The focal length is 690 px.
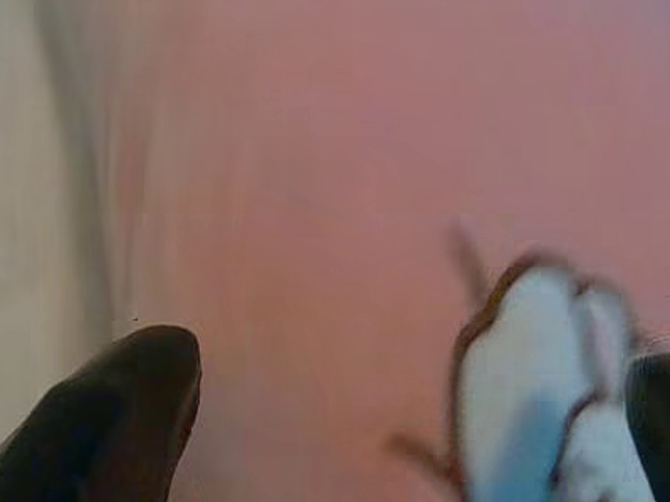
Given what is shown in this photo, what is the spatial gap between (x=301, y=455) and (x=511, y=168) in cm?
7.1

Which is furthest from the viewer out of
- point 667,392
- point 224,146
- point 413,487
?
point 224,146

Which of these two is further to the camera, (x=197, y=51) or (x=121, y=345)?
(x=197, y=51)

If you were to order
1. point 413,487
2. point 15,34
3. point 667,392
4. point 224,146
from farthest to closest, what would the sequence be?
point 15,34, point 224,146, point 413,487, point 667,392

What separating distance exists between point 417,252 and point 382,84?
0.04 metres

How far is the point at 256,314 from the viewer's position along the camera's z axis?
128 millimetres

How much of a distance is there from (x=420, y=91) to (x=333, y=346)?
55 millimetres

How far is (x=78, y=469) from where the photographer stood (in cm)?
6.5

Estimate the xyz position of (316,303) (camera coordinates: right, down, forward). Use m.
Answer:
(-0.003, 0.010, 0.126)

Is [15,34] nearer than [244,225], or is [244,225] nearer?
[244,225]

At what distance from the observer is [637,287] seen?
0.470 feet

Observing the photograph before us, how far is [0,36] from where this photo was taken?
23.6 cm

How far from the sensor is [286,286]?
128mm

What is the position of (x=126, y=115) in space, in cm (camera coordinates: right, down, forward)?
(-4.7, -3.1, 15.9)

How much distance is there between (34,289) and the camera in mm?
207

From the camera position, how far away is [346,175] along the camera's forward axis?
0.13 metres

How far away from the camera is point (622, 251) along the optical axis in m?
0.14

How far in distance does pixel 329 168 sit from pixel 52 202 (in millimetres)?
125

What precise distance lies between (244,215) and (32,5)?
16.2 cm

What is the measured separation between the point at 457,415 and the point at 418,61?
7.1cm

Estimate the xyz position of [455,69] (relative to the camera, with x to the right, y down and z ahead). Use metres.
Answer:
(0.025, -0.037, 0.144)

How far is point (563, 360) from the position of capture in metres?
0.13

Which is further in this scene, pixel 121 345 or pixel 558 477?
pixel 558 477
